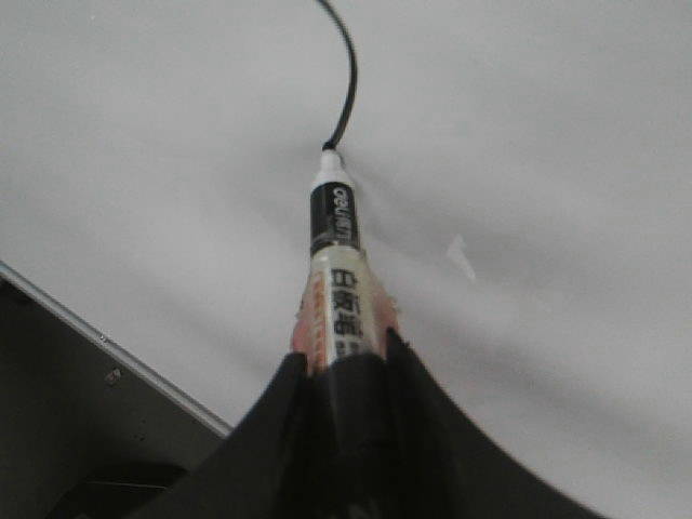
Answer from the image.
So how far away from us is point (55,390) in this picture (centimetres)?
106.5cm
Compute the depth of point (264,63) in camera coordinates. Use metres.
0.188m
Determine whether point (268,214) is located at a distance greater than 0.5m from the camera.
no
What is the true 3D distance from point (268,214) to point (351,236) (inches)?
3.3in
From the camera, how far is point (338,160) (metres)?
0.184m
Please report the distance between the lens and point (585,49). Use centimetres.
13.4cm
